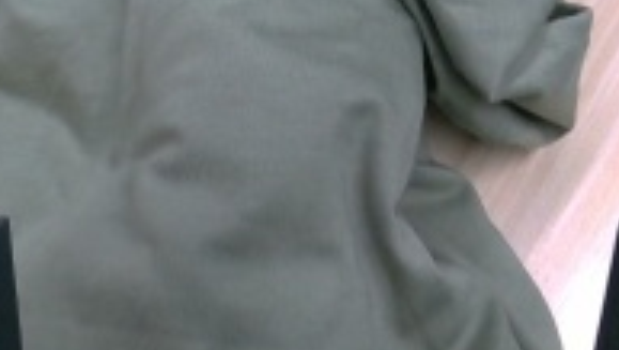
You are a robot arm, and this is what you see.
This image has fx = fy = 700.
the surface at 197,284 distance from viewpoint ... 135 millimeters
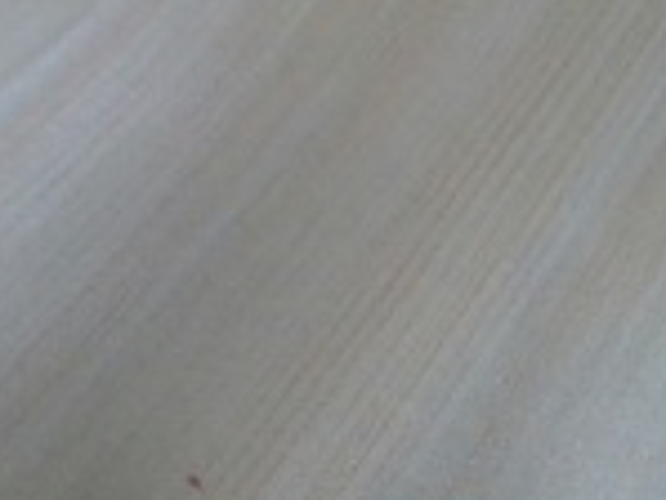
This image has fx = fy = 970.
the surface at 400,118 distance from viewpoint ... 175 millimeters
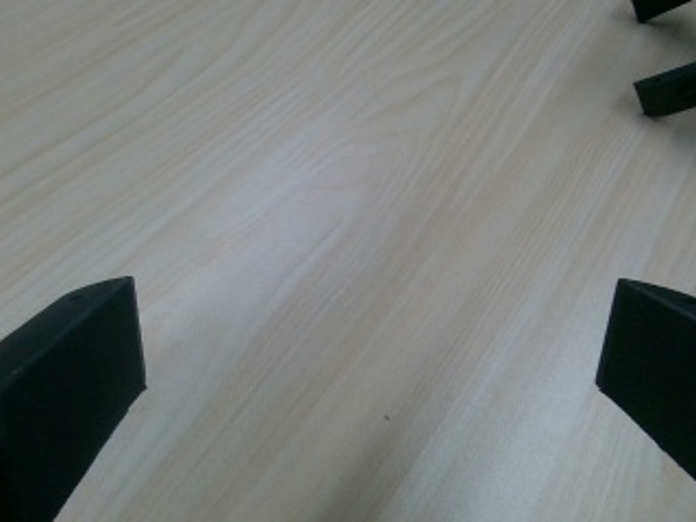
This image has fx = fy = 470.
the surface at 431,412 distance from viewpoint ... 179 millimeters
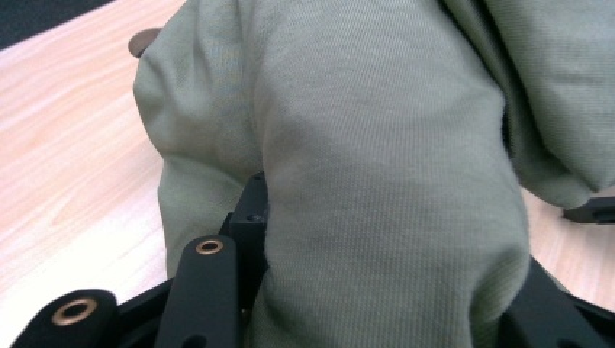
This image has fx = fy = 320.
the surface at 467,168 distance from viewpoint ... 61 millimeters
